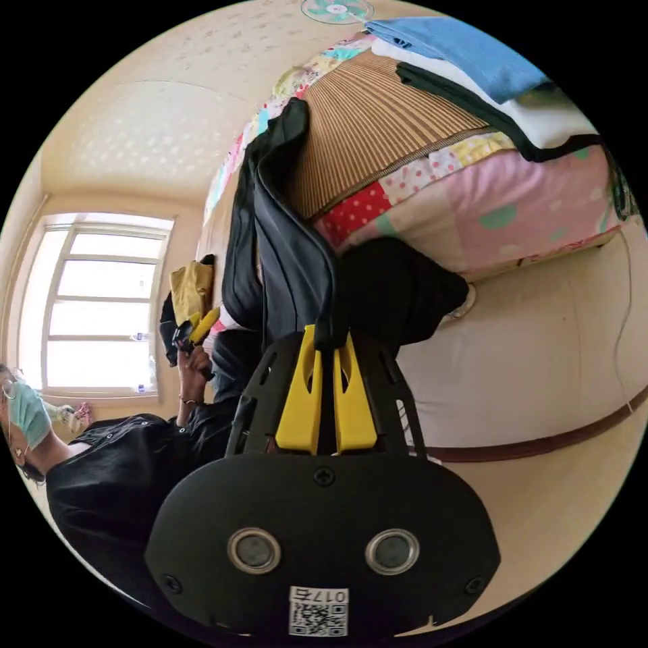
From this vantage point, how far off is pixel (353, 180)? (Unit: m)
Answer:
Looks like 0.240 metres.
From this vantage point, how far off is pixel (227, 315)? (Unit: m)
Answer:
Looks like 0.622 metres.
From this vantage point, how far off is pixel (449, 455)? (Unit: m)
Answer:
Looks like 0.477 metres.
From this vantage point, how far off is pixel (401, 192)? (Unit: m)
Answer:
Looks like 0.210 metres.
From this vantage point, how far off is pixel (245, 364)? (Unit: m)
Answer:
Looks like 0.605 metres.
